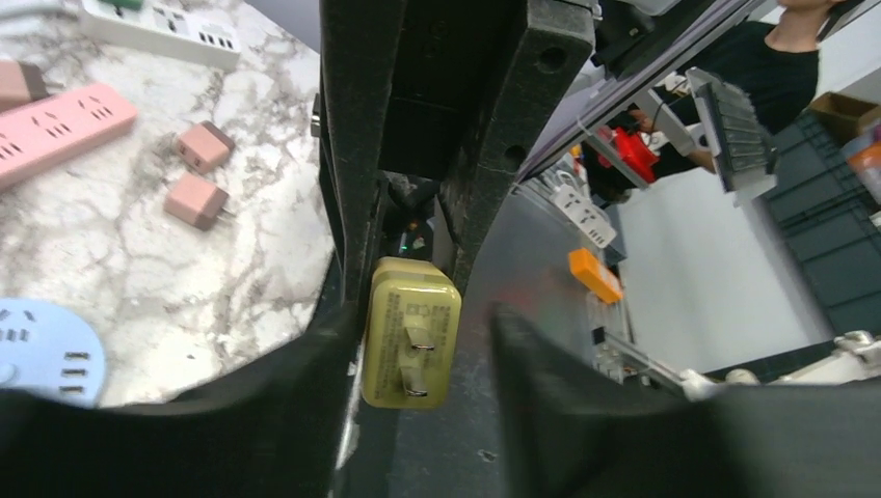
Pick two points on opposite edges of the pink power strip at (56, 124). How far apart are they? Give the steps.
Real span ≈ 5.5 cm
Edges: (44, 98), (72, 158)
Span in pixels = √((72 − 44)² + (158 − 98)²) = 66 px
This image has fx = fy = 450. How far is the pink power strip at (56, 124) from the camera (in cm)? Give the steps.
Depth = focal length × real span ÷ span in pixels = 450 × 5.5 ÷ 66 = 37.5 cm
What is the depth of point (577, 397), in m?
0.071
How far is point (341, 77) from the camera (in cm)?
12.3
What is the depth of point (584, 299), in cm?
86.5
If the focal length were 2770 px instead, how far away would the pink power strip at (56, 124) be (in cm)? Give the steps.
Depth = focal length × real span ÷ span in pixels = 2770 × 5.5 ÷ 66 = 230.8 cm
